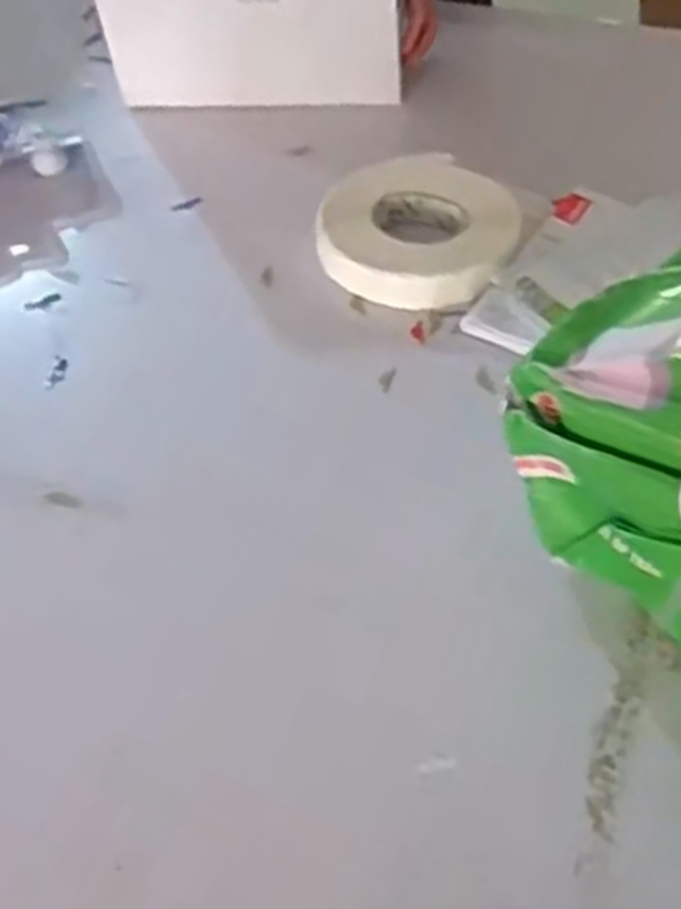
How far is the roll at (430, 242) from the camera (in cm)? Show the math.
Endpoints: (315, 232), (523, 232)
Real span ~ 18.3 cm
Span in the image = 523 - 315 = 208 px
Focal length ~ 1090 px
Distance = focal length * real span / span in the image = 1090 * 18.3 / 208 = 95.9 cm
